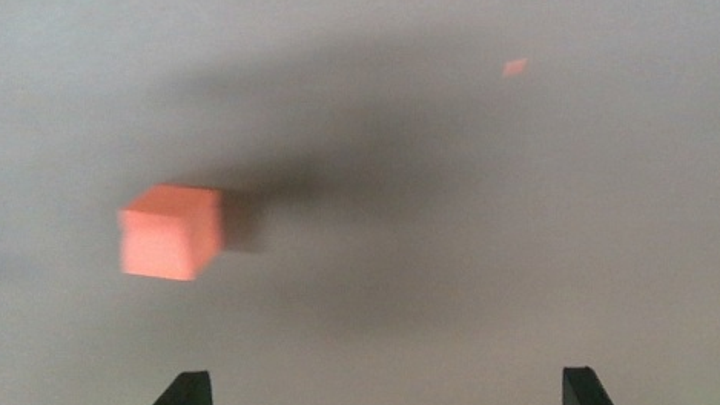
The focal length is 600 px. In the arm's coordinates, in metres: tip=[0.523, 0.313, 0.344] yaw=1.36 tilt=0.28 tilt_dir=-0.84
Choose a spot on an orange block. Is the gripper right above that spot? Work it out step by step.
Orange block: pixel (171, 232)
Going straight down, the gripper lands at: (481, 90)
Gap right in the image ~ -0.251 m
Gap up in the image ~ -0.112 m
Image right, in the arm's axes = (cos(yaw), sin(yaw)) = (cos(1.36), sin(1.36)) = (0.209, 0.978)
Image up, in the arm's axes = (-sin(yaw), cos(yaw)) = (-0.978, 0.209)
Move = gap right * image right + gap up * image up = -0.251 * (0.209, 0.978) + (-0.112) * (-0.978, 0.209) = (0.057, -0.269) m
New position = tip + move = (0.523, 0.313) + (0.057, -0.269) = (0.580, 0.044) m
Length of the move = sqrt(0.057**2 + (-0.269)**2) = 0.275 m
Lined up (within 0.02 m)? 0.275 >= 0.02, so no
